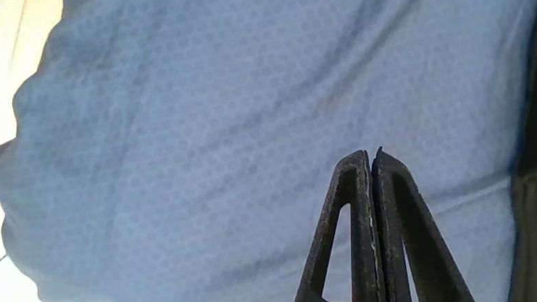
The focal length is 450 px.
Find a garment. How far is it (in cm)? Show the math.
Pixel: (263, 50)
Edge pixels: (16, 135), (517, 135)
Apparent span = 517 - 16 = 501 px
Physical span ≈ 32.5 cm
Distance = focal length · physical span / apparent span = 450 · 32.5 / 501 = 29.2 cm
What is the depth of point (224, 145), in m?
0.273
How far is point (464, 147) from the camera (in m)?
0.301
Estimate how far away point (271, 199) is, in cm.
28.7
